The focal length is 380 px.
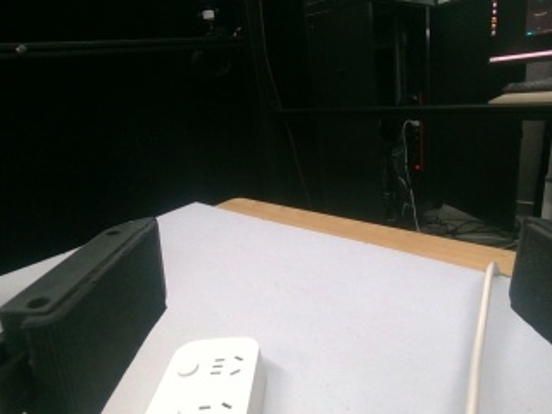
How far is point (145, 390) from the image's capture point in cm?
30.6

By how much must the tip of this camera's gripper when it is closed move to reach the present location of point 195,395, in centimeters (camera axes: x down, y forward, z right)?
(12.1, 14.3, -6.9)

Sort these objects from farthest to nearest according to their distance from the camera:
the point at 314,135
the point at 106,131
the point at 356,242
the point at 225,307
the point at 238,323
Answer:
the point at 314,135 → the point at 106,131 → the point at 356,242 → the point at 225,307 → the point at 238,323

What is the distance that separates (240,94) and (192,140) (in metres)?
0.274

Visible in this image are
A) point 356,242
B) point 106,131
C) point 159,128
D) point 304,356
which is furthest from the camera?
point 159,128

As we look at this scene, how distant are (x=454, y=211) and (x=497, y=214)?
0.364 metres

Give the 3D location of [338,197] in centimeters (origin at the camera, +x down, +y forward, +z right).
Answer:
(-4.4, 173.0, 29.4)

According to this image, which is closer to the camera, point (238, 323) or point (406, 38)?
point (238, 323)

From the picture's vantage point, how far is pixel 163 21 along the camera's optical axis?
1.115m

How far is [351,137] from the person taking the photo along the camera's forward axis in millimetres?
1648

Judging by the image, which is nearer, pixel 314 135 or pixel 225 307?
pixel 225 307

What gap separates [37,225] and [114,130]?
0.964 ft

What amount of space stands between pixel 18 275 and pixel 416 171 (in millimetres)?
2046

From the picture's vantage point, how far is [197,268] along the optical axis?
0.500m

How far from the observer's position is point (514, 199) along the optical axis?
176.6 cm

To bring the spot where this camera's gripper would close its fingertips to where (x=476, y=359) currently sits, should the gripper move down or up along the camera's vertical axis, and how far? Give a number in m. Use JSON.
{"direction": "down", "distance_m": 0.099}

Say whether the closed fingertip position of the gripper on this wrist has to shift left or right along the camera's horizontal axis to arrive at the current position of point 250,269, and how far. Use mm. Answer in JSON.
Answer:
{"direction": "left", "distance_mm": 46}

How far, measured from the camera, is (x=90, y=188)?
3.113 ft

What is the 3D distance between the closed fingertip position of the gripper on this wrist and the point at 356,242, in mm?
406

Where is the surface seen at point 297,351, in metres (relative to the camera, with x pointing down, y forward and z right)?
(0.125, 0.324, 0.019)

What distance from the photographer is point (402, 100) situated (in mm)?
1845

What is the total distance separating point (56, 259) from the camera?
590 millimetres

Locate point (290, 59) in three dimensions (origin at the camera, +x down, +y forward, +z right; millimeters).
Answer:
(-572, 1450, 59)

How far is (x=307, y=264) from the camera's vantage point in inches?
18.32

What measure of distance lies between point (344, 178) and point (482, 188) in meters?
0.814

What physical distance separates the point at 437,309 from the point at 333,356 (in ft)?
0.370

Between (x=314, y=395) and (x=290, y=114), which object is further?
(x=290, y=114)
